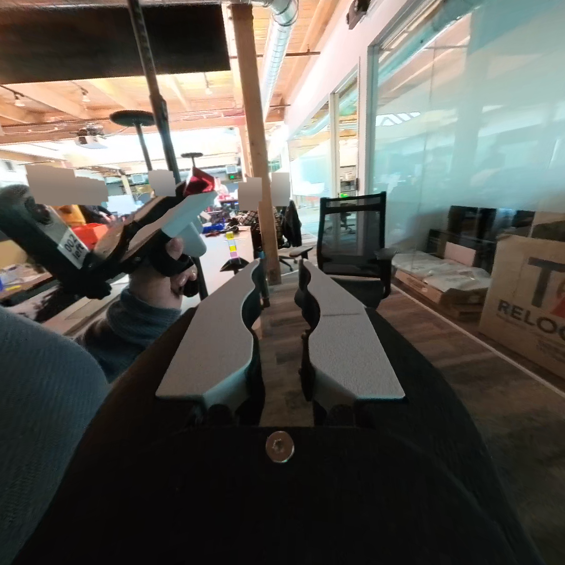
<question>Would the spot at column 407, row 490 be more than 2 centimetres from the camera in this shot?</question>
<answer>yep</answer>
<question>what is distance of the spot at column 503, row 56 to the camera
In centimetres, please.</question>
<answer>Maybe 131.8 centimetres.</answer>
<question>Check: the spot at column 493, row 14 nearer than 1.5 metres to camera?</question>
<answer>nope</answer>
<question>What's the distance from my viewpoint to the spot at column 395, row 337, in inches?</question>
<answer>The camera is 3.2 inches from the spot at column 395, row 337.</answer>
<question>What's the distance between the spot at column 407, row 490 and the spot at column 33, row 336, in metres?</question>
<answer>Looks like 0.272 metres.</answer>
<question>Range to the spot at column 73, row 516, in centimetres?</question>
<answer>Its depth is about 4.4 centimetres.</answer>
